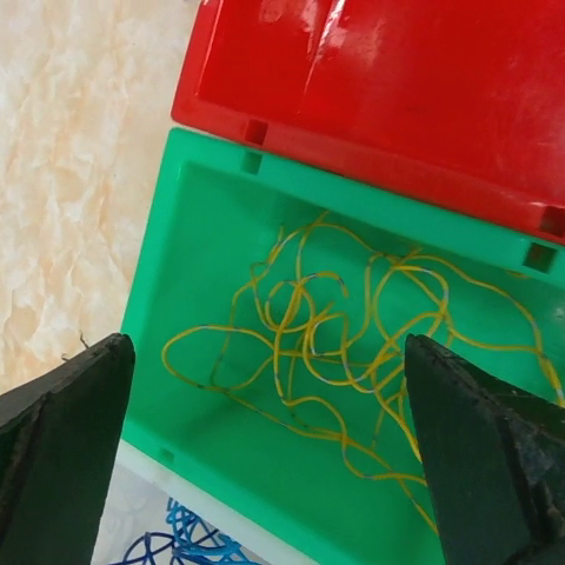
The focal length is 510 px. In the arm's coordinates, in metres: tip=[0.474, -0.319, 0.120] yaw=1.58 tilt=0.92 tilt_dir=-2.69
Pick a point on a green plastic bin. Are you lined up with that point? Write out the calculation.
Green plastic bin: at (232, 193)
Going straight down, the gripper lands at: (365, 313)
Gap right in the image: about -0.041 m
Gap up in the image: about 0.050 m
Image right, in the arm's axes = (cos(yaw), sin(yaw)) = (cos(1.58), sin(1.58)) = (-0.009, 1.000)
Image up, in the arm's axes = (-sin(yaw), cos(yaw)) = (-1.000, -0.009)
Move = gap right * image right + gap up * image up = -0.041 * (-0.009, 1.000) + 0.050 * (-1.000, -0.009) = (-0.050, -0.041) m
Goal = tip + move = (0.474, -0.319) + (-0.050, -0.041) = (0.424, -0.360) m
Length of the move = sqrt((-0.050)^2 + (-0.041)^2) = 0.065 m
Lined up (within 0.02 m)? 0.065 >= 0.02, so no
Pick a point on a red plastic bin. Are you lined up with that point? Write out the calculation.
Red plastic bin: at (551, 114)
Going straight down, the gripper lands at: (365, 313)
Gap right in the image: about 0.071 m
Gap up in the image: about 0.080 m
Image right, in the arm's axes = (cos(yaw), sin(yaw)) = (cos(1.58), sin(1.58)) = (-0.009, 1.000)
Image up, in the arm's axes = (-sin(yaw), cos(yaw)) = (-1.000, -0.009)
Move = gap right * image right + gap up * image up = 0.071 * (-0.009, 1.000) + 0.080 * (-1.000, -0.009) = (-0.081, 0.070) m
Goal = tip + move = (0.474, -0.319) + (-0.081, 0.070) = (0.393, -0.249) m
Length of the move = sqrt((-0.081)^2 + 0.070^2) = 0.107 m
Lined up (within 0.02 m)? 0.107 >= 0.02, so no
